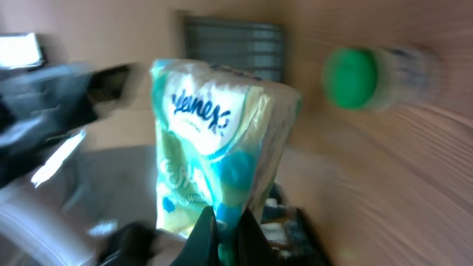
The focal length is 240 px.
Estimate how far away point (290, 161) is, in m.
0.65
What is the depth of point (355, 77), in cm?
24.2
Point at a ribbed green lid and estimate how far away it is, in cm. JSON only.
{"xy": [350, 71], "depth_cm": 24.8}
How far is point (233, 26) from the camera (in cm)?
55.0
